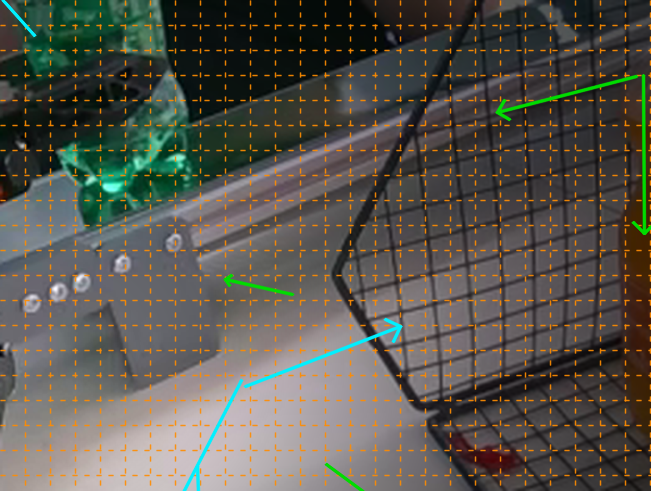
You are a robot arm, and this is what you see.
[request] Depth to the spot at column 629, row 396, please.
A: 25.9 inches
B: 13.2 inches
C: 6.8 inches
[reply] B
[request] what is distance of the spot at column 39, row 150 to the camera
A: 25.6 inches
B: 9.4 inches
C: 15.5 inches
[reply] C
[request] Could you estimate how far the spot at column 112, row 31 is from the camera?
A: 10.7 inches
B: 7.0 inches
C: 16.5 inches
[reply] C
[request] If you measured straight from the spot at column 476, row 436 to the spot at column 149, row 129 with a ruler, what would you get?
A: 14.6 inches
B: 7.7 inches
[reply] B
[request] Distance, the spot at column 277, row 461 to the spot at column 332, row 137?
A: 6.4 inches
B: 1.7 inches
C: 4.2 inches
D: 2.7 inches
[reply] A
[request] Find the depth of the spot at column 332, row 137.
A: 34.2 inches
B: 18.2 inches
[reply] B
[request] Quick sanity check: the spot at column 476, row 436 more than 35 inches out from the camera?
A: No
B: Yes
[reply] A
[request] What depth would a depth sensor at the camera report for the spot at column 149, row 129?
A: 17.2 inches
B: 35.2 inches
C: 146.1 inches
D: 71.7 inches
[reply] A
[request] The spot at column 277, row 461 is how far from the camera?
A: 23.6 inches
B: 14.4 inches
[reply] B
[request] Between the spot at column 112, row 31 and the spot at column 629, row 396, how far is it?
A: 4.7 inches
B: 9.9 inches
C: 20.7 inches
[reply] B
